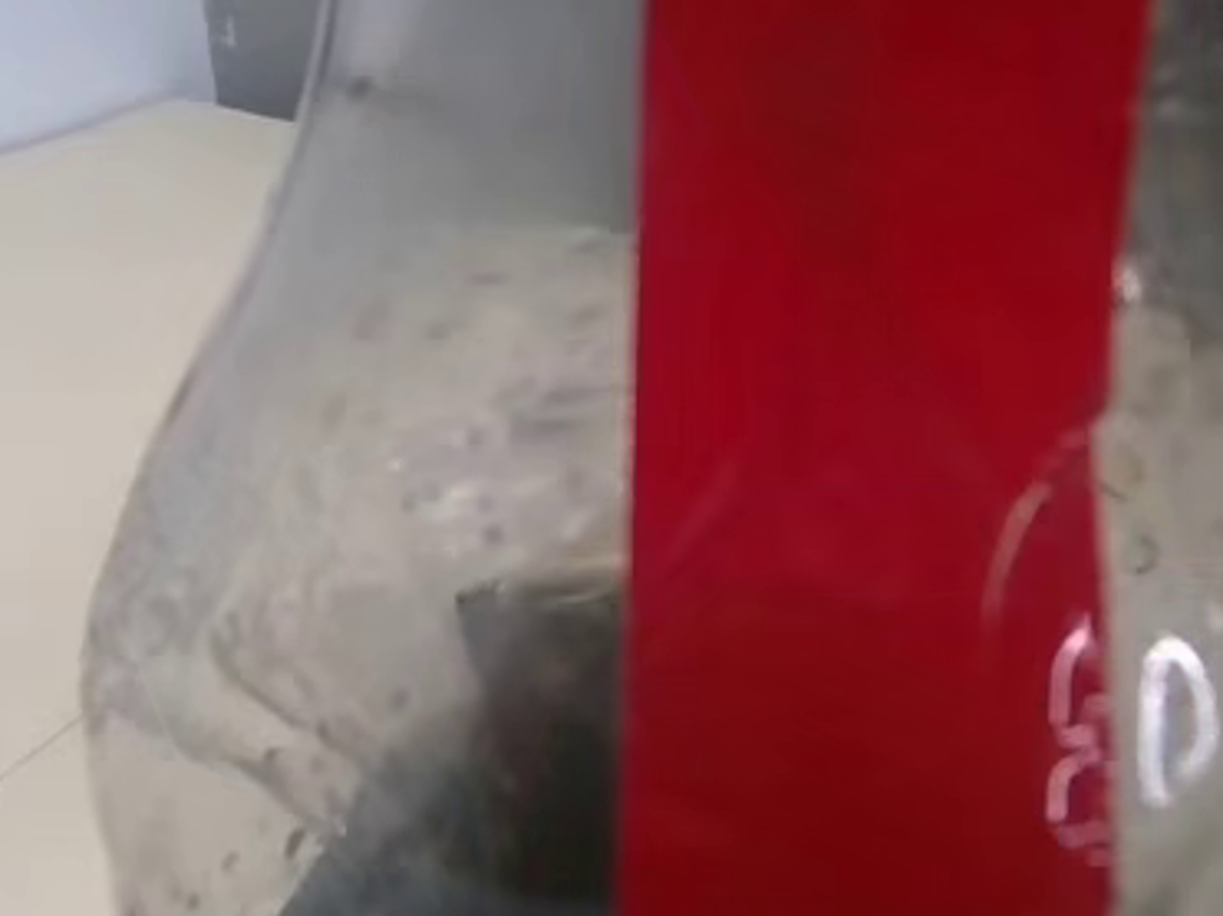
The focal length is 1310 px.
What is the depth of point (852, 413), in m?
0.069
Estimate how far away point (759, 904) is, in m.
0.064
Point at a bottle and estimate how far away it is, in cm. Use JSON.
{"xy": [354, 637], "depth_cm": 16.5}
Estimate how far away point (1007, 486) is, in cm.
6.9
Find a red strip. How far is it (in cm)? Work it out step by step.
Pixel: (898, 1)
Endpoints: (639, 551), (1097, 568)
Apparent size = √((1097 − 639)² + (568 − 551)²) = 458 px
Physical size ≈ 2.5 cm
Distance from the camera = focal length × physical size ÷ apparent size = 1310 × 2.5 ÷ 458 = 7.2 cm
